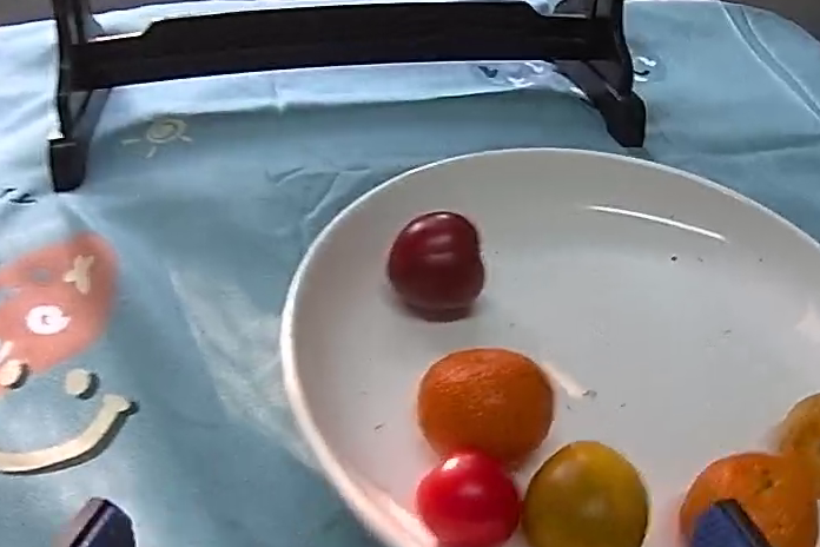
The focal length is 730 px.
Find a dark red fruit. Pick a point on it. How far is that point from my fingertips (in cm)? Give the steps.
Where the fingertips would meet: at (407, 489), depth ≈ 13.1 cm
Dark red fruit: at (438, 274), depth ≈ 27.9 cm
Forward = object depth − fingertip depth = 27.9 − 13.1 = 14.8 cm
Right of the fingertips ≈ 1.2 cm
Down from the fingertips ≈ -4.5 cm
Straight-line distance = √(forward² + right² + down²) = √(14.8² + 1.2² + (-4.5)²) = 15.5 cm
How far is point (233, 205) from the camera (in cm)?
34.6
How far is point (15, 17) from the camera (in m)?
0.91
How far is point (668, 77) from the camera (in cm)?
51.2
